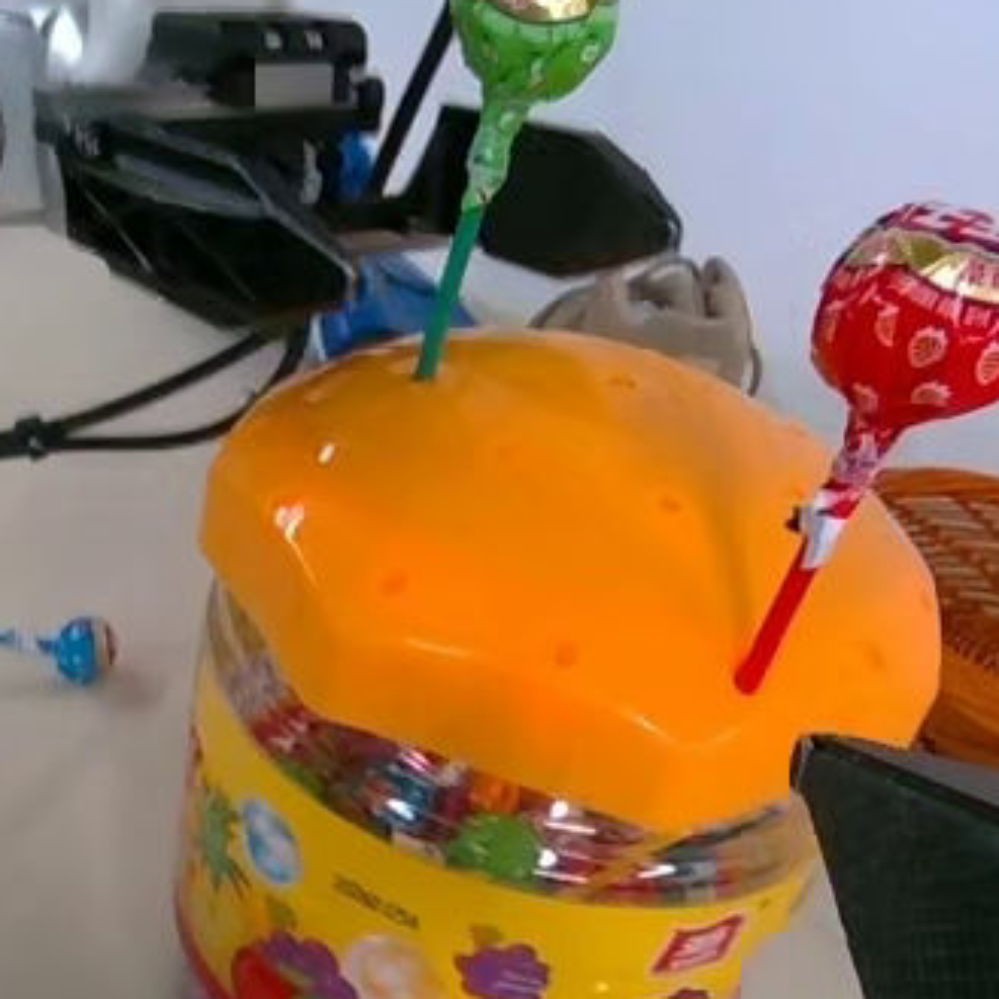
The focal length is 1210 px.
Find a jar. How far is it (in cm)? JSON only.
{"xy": [469, 930], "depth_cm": 21.3}
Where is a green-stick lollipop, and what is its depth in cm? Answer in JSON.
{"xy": [529, 19], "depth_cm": 18.1}
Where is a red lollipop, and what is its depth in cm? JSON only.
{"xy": [936, 308], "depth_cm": 14.4}
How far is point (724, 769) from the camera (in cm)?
18.1
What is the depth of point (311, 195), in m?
0.264
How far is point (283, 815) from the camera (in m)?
0.223
